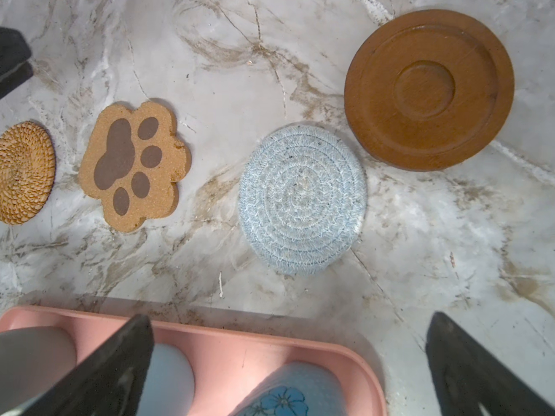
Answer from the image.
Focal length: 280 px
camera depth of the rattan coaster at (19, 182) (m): 0.31
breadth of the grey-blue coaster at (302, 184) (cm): 10
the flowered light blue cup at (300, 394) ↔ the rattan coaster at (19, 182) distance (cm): 36
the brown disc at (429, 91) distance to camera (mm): 201
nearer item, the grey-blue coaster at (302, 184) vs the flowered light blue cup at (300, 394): flowered light blue cup
